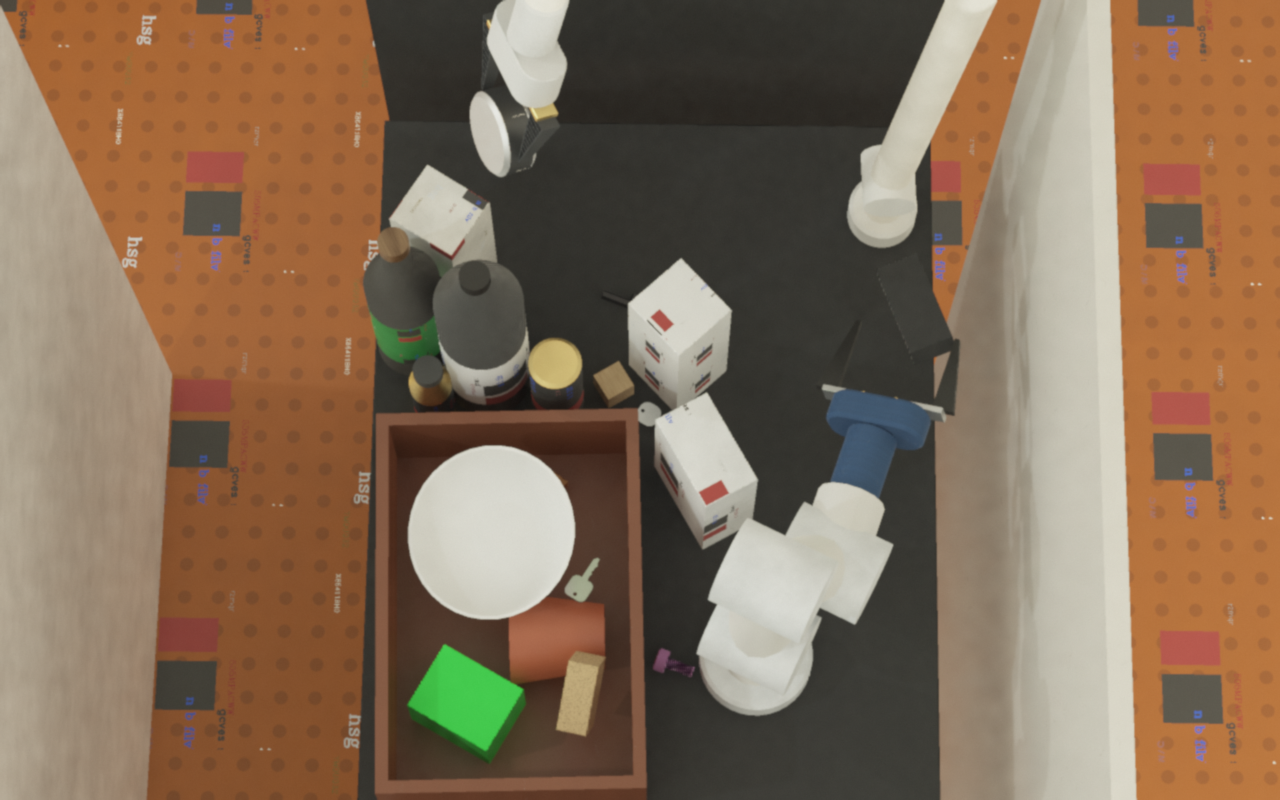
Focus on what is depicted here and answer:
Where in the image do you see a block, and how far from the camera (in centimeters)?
(613, 384), 323.9 centimeters

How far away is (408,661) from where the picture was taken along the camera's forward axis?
3181mm

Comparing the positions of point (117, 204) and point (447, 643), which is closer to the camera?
point (447, 643)

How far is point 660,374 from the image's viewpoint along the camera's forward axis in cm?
319.2

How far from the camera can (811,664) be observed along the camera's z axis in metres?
3.152

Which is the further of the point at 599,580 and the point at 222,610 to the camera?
the point at 222,610

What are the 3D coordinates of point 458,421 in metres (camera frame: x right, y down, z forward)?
(-0.180, 0.021, 3.134)

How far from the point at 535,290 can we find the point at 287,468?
1011 mm

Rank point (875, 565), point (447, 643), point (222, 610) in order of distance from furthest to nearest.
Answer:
1. point (222, 610)
2. point (447, 643)
3. point (875, 565)

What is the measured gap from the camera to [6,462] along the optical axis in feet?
10.408

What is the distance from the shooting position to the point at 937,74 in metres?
2.915

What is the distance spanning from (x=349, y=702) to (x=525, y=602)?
108.3 cm

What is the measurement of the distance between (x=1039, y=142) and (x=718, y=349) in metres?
0.383

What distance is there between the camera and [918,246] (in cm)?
331.6

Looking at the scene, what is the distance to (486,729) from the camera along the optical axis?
3.089 metres

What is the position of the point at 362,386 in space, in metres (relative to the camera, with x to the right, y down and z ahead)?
(-0.374, -0.018, 4.256)

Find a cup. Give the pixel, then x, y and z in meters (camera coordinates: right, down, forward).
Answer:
[553,637], at (-0.085, 0.233, 3.102)

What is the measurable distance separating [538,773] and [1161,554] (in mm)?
1318

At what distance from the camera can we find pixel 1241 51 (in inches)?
173.28
